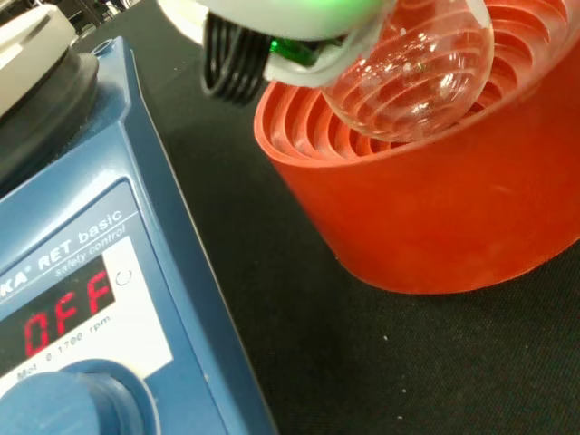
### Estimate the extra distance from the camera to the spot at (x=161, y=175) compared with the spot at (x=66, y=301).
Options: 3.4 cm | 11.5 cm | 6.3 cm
3.4 cm

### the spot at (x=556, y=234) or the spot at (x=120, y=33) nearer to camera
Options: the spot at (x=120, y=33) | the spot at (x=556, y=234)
the spot at (x=556, y=234)

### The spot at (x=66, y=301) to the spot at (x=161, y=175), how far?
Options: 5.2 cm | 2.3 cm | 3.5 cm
5.2 cm

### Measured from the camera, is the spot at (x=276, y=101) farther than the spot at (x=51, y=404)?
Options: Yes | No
Yes

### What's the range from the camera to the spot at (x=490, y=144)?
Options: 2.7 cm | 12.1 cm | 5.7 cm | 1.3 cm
12.1 cm

